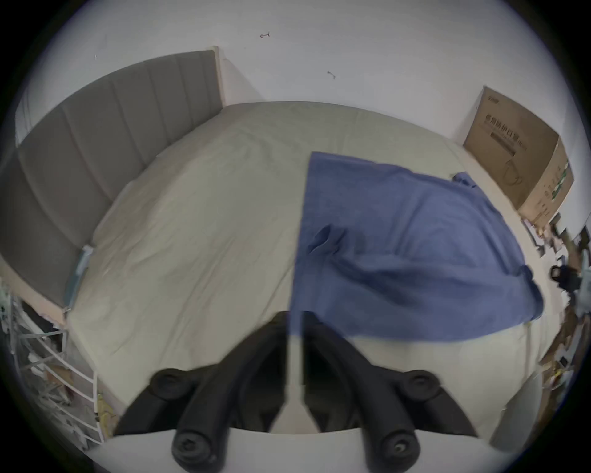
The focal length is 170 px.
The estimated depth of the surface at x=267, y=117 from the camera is 21.5 inches.
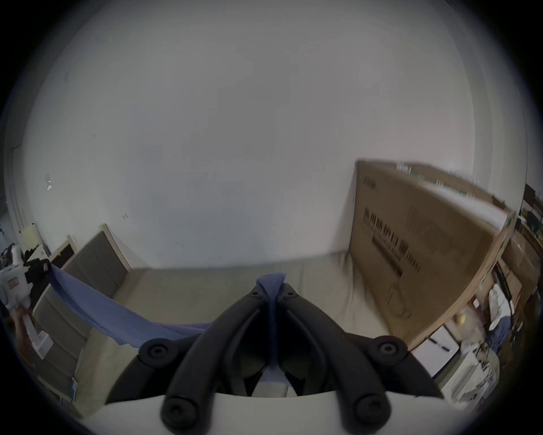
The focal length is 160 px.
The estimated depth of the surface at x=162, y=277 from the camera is 30.7 inches.
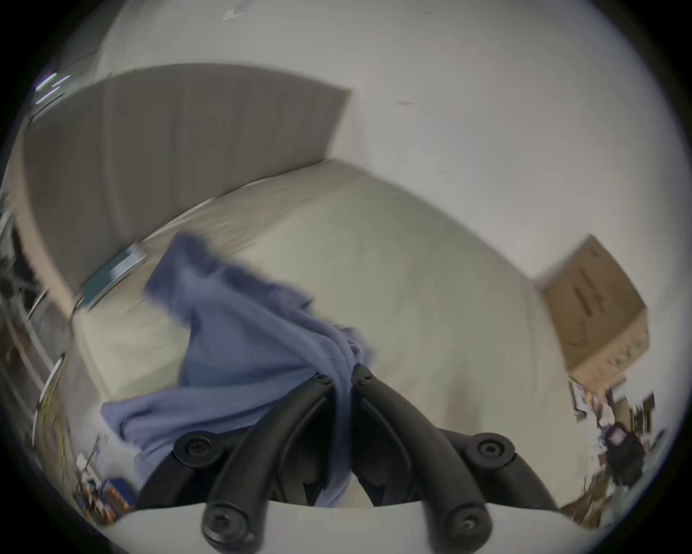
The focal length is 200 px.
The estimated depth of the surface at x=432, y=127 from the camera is 28.1 inches.
